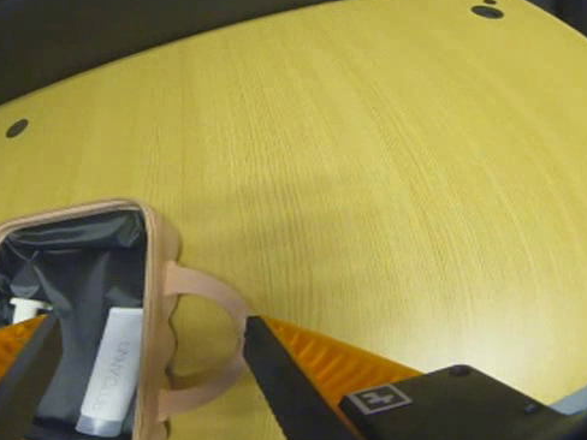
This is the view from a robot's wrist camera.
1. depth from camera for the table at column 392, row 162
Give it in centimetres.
36.9
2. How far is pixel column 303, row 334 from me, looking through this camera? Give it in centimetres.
14.0
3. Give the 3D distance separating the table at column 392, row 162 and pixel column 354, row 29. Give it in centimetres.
29.1
